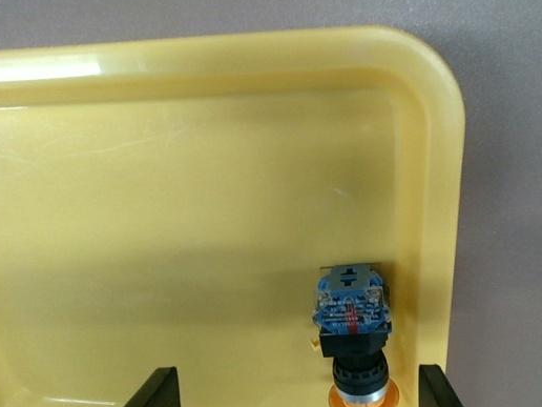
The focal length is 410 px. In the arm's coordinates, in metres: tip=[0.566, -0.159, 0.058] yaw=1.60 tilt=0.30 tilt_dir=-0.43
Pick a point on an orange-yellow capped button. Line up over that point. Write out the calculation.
Orange-yellow capped button: at (352, 340)
Spot straight below the gripper: (311, 324)
Gap right in the image: about 0.020 m
Gap up in the image: about -0.007 m
Image right, in the arm's axes = (cos(yaw), sin(yaw)) = (cos(1.60), sin(1.60)) = (-0.029, 1.000)
Image up, in the arm's axes = (-sin(yaw), cos(yaw)) = (-1.000, -0.029)
Move = gap right * image right + gap up * image up = 0.020 * (-0.029, 1.000) + (-0.007) * (-1.000, -0.029) = (0.006, 0.020) m
New position = tip + move = (0.566, -0.159) + (0.006, 0.020) = (0.572, -0.139) m
Distance to move = sqrt(0.006^2 + 0.020^2) = 0.021 m
Lined up before moving (within 0.02 m)? 0.021 >= 0.02, so no
